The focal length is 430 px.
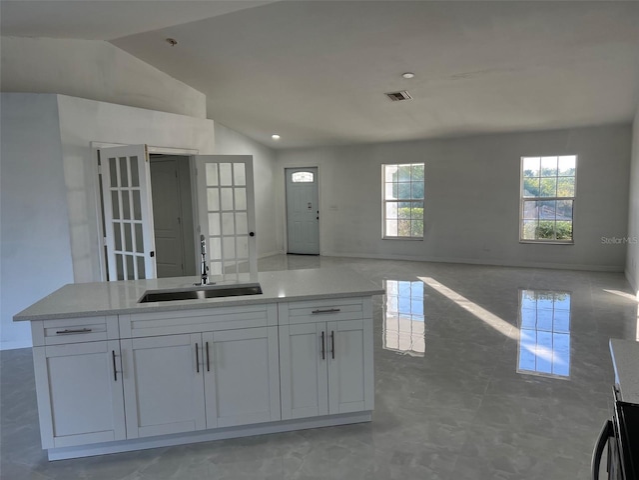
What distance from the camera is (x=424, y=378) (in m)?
3.34

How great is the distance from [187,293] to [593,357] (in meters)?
3.38

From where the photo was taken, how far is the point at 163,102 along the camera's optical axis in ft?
17.8

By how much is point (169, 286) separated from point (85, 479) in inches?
44.1

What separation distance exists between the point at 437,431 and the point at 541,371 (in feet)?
4.41

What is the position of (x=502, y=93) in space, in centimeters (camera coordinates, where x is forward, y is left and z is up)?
(571, -243, 194)

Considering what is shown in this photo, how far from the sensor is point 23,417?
2.87m

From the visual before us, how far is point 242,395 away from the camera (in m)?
2.51

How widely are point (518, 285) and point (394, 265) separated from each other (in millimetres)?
2479

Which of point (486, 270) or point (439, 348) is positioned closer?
point (439, 348)

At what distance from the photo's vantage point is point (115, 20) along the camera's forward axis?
3914 mm

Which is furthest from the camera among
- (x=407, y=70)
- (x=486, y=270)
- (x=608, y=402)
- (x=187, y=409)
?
(x=486, y=270)

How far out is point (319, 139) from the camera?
8.95 metres

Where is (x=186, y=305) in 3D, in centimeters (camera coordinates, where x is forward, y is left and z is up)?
(239, 74, -36)

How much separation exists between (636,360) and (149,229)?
13.1 feet

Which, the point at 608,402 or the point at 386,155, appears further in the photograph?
the point at 386,155

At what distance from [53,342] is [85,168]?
2.59 m

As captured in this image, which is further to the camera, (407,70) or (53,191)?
(407,70)

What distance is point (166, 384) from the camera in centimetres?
243

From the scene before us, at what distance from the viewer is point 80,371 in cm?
234

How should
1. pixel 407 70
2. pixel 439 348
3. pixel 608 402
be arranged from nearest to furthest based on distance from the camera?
pixel 608 402, pixel 439 348, pixel 407 70

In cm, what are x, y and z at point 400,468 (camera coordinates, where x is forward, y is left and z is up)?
(224, -42, -119)

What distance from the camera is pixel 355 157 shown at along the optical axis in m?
9.28
